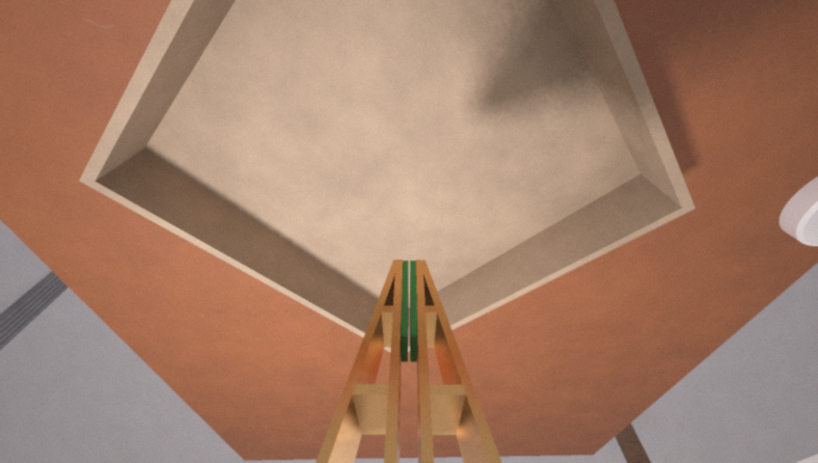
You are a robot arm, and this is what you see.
Operator: how far forward must the claw go to be level with the bin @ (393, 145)
Give it in metres. Just the number.
Robot: 0.141
Operator: how far forward must the claw go to be level with point (617, 95)
Give it in metres. Just the number.
Robot: 0.115
Operator: how far forward must the claw go to be level with point (209, 12)
Give it in metres. Just the number.
Robot: 0.111
Operator: how far forward must the claw go to be level with point (777, 111)
Give it in metres. Just the number.
Robot: 0.149
